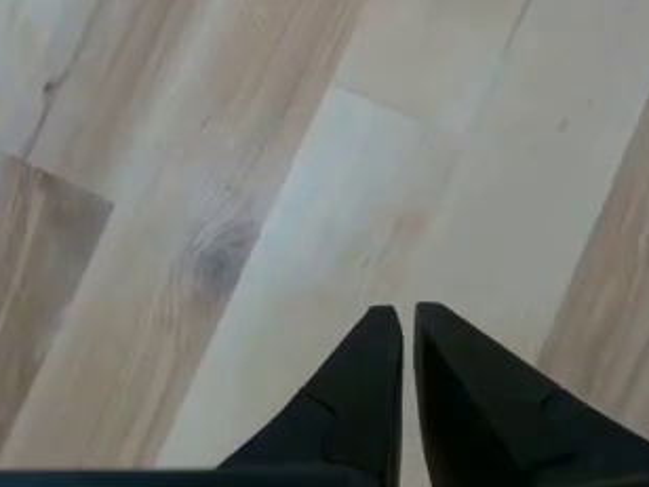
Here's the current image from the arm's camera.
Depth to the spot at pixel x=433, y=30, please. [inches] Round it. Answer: Around 8 inches.
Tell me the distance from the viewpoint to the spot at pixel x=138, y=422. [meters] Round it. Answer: Around 0.20 meters.
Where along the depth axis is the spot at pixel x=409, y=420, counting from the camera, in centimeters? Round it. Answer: Around 10 centimeters.
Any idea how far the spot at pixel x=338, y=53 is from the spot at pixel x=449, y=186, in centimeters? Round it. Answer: Around 5 centimeters.
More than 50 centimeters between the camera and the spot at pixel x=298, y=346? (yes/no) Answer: No.
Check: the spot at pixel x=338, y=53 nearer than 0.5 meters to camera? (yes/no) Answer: Yes.
